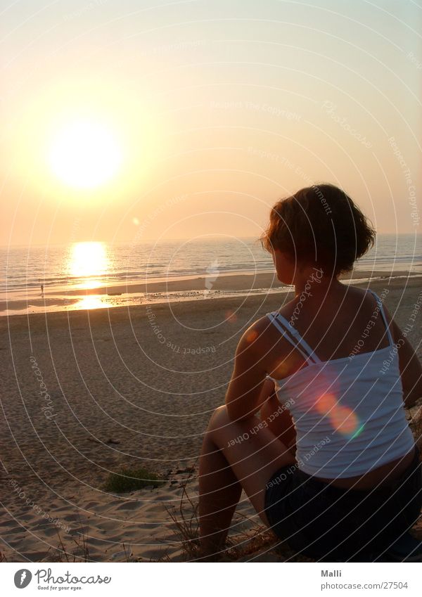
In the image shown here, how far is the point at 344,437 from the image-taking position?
238 cm

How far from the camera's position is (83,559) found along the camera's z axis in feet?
10.8

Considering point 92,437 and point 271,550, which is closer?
point 271,550

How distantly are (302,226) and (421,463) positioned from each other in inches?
44.1

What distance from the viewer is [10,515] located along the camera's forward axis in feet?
14.4

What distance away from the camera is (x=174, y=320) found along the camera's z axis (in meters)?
19.1

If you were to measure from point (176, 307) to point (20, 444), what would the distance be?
51.4 feet

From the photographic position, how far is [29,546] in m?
3.72

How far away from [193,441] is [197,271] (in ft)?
114

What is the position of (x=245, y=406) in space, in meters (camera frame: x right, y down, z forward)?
(0.14, 0.44, 2.58)

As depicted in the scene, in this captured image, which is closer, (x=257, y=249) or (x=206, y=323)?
(x=206, y=323)

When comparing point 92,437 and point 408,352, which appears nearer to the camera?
point 408,352

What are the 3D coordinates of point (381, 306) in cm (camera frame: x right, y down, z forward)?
(70, 3, 260)

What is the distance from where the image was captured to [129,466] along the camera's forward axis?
5.53 metres

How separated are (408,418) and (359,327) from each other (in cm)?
316

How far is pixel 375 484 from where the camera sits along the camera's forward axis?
2.42 metres

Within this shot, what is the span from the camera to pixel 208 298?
24.9m

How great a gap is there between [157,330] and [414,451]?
14205mm

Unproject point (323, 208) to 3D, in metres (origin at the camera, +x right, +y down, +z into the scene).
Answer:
(0.44, -0.35, 2.43)

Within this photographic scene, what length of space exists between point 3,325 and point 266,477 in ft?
56.9

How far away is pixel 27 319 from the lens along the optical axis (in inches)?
783

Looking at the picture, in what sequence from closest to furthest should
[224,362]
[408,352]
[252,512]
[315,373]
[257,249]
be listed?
[315,373] → [408,352] → [252,512] → [224,362] → [257,249]

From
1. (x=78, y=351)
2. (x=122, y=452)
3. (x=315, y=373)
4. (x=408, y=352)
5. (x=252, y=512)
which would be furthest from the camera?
(x=78, y=351)
